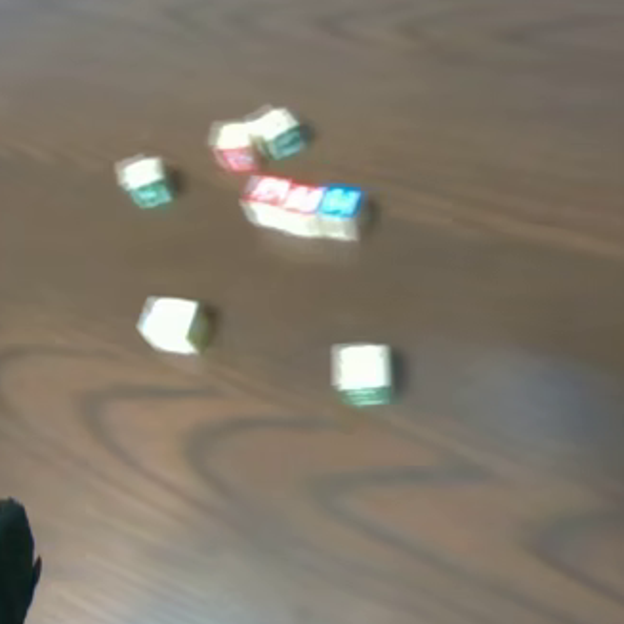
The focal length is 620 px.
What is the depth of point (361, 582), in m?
0.370
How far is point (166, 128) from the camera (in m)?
0.622
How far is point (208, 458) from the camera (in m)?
0.430
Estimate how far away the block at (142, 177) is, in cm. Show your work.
True span ≈ 4.6 cm
Edges: (136, 158), (152, 207)
Span in the image = √((152 − 136)² + (207 − 158)²) = 52 px
Distance = focal length × true span / span in the image = 620 × 4.6 / 52 = 54.8 cm
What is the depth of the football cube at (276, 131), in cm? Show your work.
True span ≈ 4.8 cm
Edges: (264, 107), (288, 155)
Span in the image = √((288 − 264)² + (155 − 107)²) = 54 px
Distance = focal length × true span / span in the image = 620 × 4.8 / 54 = 55.1 cm
